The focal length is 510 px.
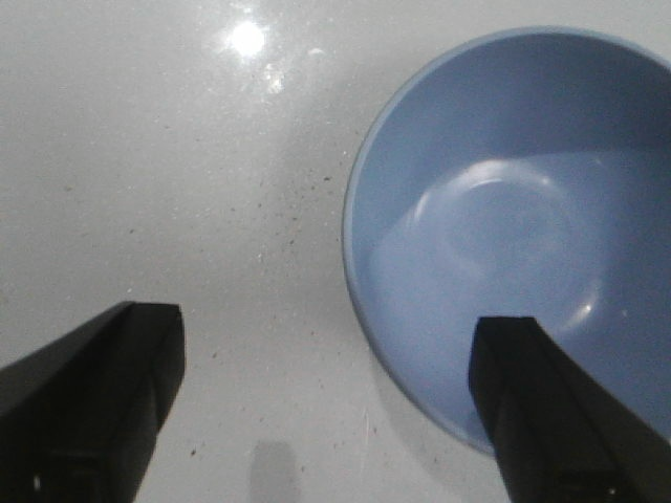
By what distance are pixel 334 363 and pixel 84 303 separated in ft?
0.353

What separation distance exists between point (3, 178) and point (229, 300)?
4.41 inches

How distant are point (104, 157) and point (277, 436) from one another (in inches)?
5.50

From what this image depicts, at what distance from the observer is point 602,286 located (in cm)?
21.6

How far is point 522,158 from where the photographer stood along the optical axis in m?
0.222

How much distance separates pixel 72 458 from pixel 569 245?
204 millimetres

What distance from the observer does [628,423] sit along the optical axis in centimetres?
7.6

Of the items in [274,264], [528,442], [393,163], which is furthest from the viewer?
[274,264]

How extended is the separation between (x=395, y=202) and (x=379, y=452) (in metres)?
0.101

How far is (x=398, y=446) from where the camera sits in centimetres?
20.9

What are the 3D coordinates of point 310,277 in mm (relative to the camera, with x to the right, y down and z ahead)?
(-11, 21, 219)

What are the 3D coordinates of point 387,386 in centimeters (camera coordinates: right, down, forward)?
(2.1, 6.5, 21.2)

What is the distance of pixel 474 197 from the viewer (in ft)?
0.734

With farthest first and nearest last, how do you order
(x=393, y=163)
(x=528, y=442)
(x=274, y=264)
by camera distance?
(x=274, y=264), (x=393, y=163), (x=528, y=442)

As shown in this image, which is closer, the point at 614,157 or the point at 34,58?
the point at 614,157

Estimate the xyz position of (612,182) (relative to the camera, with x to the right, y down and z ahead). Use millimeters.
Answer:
(111, -18, 208)

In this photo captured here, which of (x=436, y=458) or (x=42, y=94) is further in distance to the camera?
(x=42, y=94)

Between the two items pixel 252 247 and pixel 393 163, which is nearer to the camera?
pixel 393 163

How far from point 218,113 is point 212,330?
0.095 meters

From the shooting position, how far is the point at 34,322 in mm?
215

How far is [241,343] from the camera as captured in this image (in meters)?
0.214

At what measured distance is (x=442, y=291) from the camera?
0.218 m

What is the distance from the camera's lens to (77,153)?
226 millimetres
